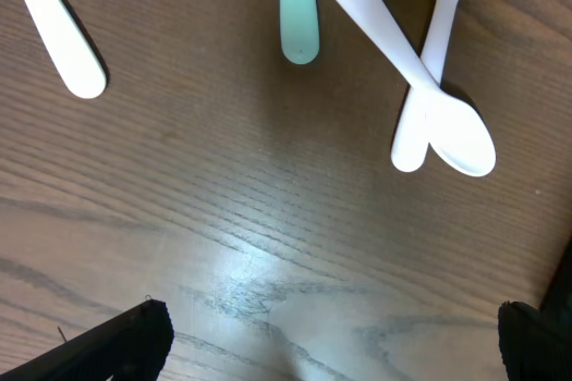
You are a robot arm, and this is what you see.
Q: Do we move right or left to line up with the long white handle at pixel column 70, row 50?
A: left
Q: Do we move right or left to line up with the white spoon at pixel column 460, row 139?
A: right
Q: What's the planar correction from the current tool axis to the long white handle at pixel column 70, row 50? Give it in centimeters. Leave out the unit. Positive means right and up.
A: -14.8, 5.9
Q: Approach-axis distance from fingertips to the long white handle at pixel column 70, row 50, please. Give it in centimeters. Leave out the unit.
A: 14.5
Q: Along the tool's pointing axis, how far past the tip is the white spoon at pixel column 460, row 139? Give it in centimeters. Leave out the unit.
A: 13.9
